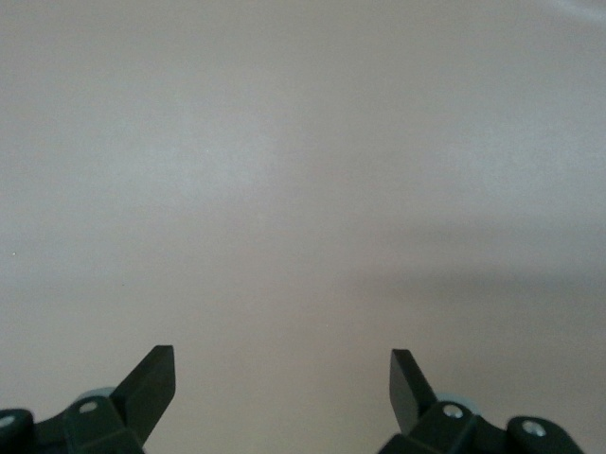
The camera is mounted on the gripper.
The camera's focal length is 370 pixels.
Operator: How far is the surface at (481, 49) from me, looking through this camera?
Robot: The surface at (481, 49) appears at a camera distance of 56.0 centimetres.
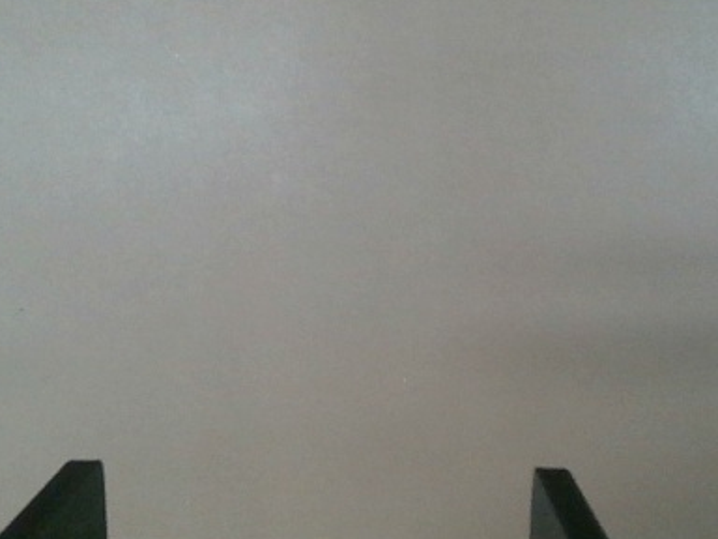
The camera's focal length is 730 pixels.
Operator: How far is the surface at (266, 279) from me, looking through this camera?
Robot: The surface at (266, 279) appears at a camera distance of 64.9 centimetres.
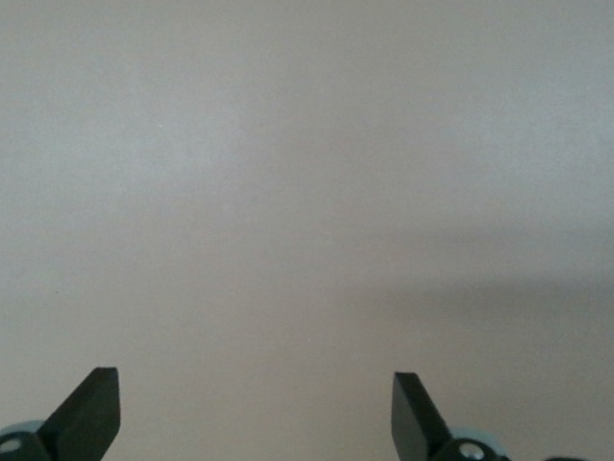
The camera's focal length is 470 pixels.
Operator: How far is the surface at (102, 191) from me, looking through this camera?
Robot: The surface at (102, 191) appears at a camera distance of 61.5 centimetres.
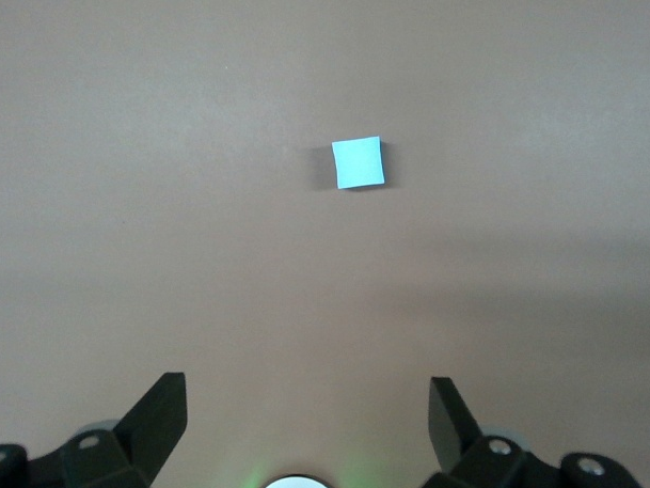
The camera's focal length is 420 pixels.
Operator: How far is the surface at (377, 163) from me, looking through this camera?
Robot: The surface at (377, 163) appears at a camera distance of 55.0 centimetres.
